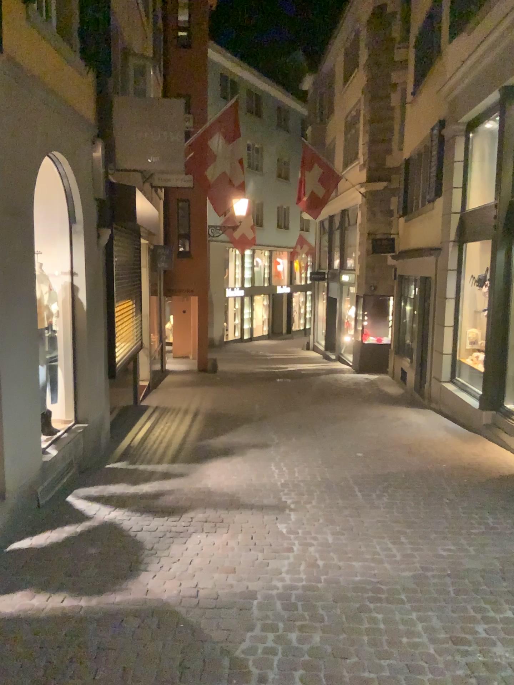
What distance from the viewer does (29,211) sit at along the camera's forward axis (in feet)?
13.7

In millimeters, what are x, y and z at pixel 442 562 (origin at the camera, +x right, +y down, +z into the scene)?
(1210, 1479, 3721)

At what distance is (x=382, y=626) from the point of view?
2928 mm

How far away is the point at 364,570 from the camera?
11.7 feet

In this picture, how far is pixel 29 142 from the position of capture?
14.1ft

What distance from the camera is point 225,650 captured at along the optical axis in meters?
2.67

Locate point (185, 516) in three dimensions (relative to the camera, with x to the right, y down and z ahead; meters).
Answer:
(-0.55, 1.39, 4.38)

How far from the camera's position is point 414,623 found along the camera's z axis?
9.73ft

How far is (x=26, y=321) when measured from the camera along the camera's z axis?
421cm

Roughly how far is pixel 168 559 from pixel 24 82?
3.58 meters

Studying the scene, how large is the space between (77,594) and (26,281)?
2217 mm

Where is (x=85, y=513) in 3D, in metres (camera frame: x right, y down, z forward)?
(-1.30, 1.37, 4.37)

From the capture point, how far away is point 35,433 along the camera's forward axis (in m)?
4.30

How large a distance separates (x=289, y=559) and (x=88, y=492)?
1.99 metres

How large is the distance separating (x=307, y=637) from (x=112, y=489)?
8.49ft

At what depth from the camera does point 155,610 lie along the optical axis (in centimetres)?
300
